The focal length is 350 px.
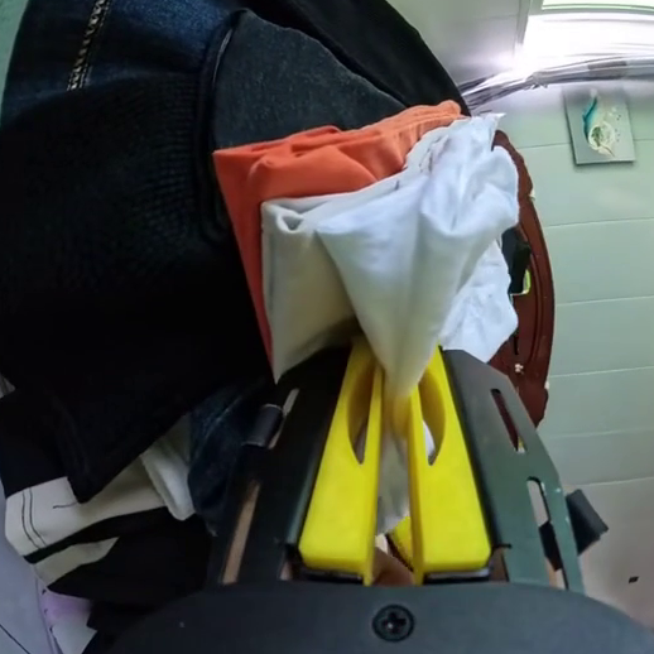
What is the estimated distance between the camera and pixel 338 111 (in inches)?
7.60

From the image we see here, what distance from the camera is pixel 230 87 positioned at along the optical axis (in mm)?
140

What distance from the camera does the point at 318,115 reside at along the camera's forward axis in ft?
0.590

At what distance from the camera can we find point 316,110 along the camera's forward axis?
17.9 cm
